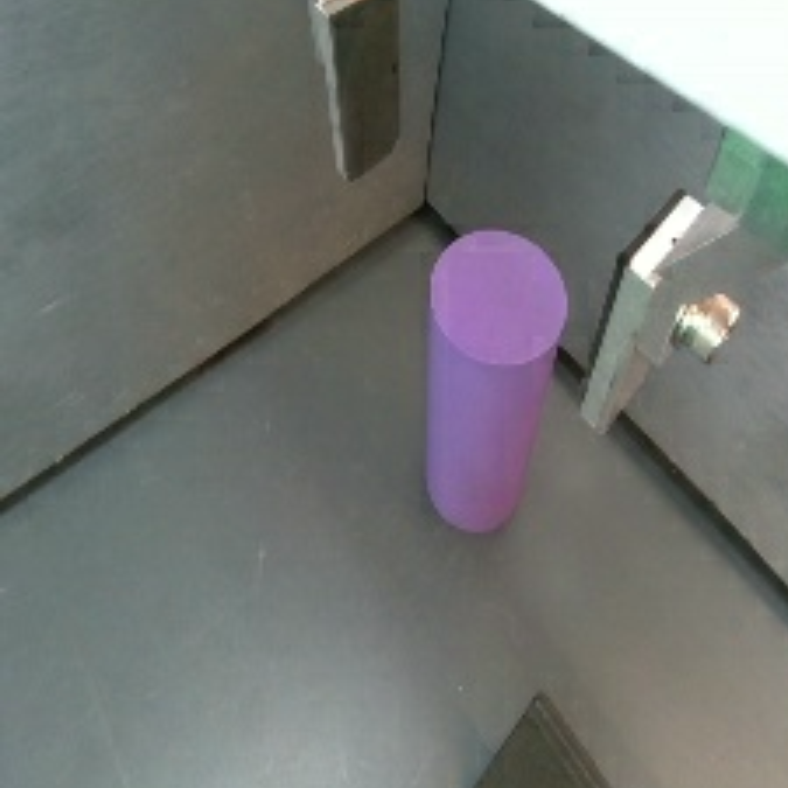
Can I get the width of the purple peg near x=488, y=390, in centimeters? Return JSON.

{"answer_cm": 4.5}

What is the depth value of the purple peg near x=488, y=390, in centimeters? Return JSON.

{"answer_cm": 19.2}

